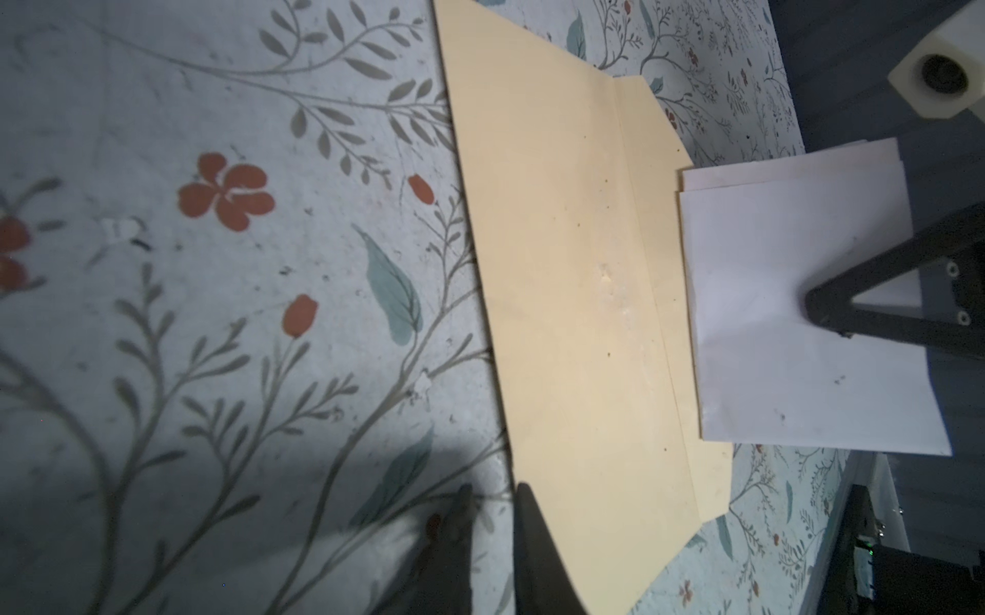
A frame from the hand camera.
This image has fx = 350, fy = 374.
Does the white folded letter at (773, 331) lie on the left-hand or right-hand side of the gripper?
It's right for the white folded letter.

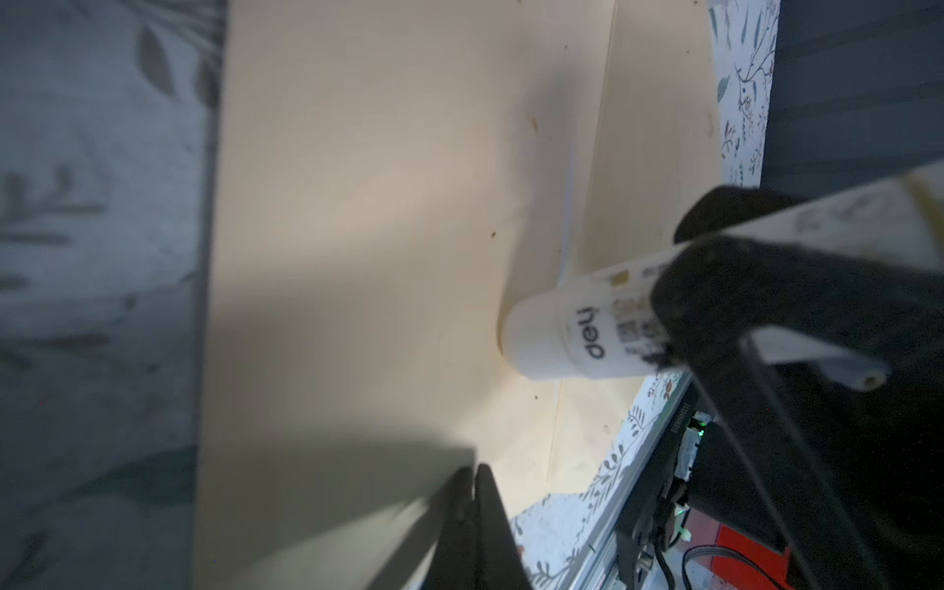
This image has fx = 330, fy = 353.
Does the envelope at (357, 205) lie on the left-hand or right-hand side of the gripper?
It's left for the envelope at (357, 205).

